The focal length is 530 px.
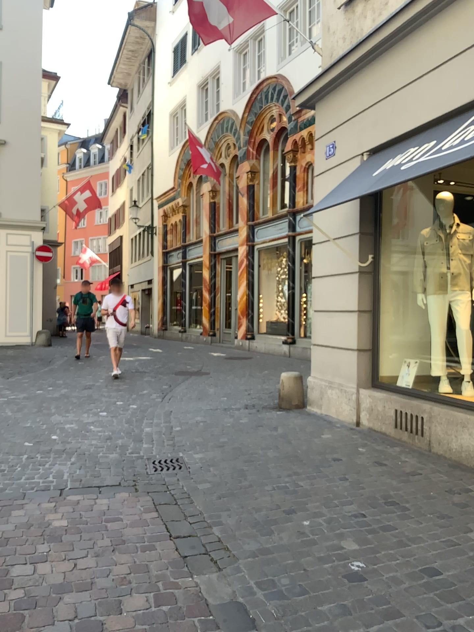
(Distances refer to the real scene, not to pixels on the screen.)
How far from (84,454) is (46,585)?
6.89 ft

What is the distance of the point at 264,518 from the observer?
10.6 feet

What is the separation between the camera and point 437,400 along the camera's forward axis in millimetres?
4457

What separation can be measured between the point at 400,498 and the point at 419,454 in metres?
1.02

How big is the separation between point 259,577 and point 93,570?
80cm

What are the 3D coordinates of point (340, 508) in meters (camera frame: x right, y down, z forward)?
(0.64, 1.22, 3.34)

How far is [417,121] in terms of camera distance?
4.59 meters

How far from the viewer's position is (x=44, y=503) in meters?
3.36

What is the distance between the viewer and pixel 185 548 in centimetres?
286

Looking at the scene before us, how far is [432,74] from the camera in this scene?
447 cm

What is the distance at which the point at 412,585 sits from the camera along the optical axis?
246cm

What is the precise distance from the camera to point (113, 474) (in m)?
4.02

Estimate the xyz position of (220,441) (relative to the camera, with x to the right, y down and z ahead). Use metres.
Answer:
(-0.17, 1.17, 4.88)

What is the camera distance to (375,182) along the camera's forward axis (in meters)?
4.28

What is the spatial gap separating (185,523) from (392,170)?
119 inches

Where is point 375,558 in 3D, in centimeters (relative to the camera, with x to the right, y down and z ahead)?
(70, 124, 271)

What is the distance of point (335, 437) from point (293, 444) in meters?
0.45
